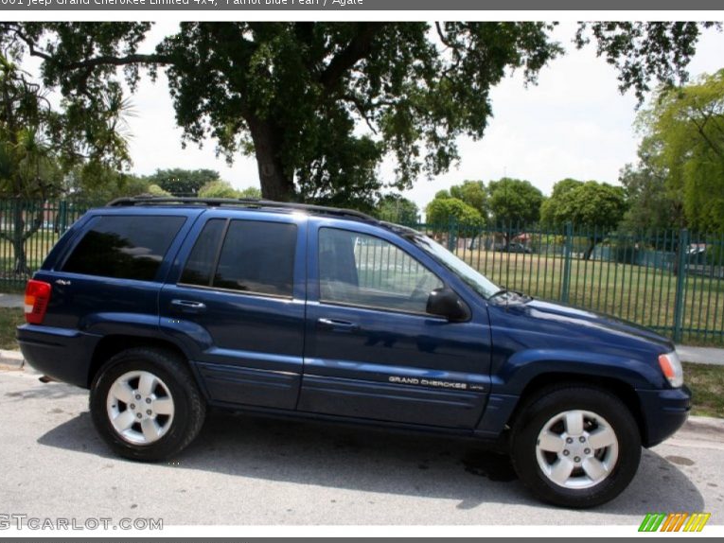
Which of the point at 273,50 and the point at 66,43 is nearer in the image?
the point at 273,50

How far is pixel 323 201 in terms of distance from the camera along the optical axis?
1626 cm

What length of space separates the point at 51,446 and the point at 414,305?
10.0ft

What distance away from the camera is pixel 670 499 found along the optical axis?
165 inches

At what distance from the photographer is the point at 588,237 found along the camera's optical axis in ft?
35.2

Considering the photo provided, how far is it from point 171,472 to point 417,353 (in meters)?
1.95

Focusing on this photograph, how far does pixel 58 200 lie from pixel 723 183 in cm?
2725

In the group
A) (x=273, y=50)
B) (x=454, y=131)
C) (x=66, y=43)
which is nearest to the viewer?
(x=273, y=50)

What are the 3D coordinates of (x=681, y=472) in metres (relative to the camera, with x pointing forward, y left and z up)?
(4.70, -2.52, -1.59)

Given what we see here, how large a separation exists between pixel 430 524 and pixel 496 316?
1389mm

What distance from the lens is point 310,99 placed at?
13129 mm

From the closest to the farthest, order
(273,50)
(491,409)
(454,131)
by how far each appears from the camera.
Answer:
1. (491,409)
2. (273,50)
3. (454,131)

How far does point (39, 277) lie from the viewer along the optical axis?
465cm

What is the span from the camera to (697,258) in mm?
11697

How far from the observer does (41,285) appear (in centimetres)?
460

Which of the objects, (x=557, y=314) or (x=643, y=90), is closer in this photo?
(x=557, y=314)

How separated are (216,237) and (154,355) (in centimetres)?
97

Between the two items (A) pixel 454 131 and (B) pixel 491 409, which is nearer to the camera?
(B) pixel 491 409

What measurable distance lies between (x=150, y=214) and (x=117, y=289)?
0.66 metres

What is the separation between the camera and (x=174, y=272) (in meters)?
4.41

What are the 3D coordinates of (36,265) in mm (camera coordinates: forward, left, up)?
(13432, 7386, 139)

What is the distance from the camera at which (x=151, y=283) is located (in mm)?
4418

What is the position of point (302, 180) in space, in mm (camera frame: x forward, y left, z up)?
(15333, 1539, 2356)
